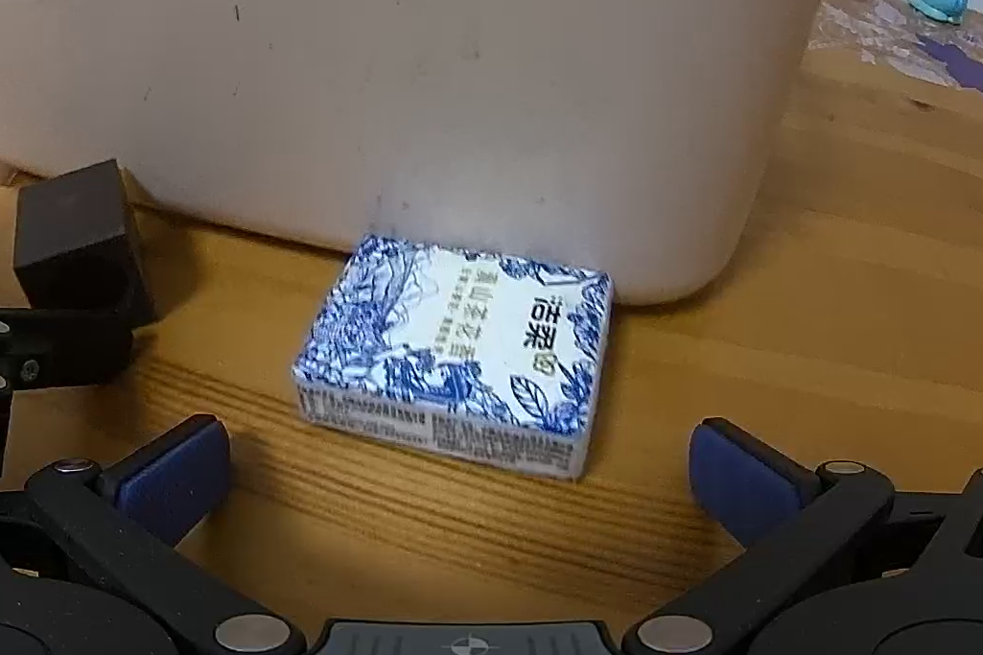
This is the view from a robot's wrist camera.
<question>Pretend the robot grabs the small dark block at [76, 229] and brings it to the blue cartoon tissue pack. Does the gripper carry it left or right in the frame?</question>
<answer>right</answer>
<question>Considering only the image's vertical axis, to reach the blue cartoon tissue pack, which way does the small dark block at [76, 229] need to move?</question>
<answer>down</answer>
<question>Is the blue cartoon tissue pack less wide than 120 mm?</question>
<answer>yes</answer>
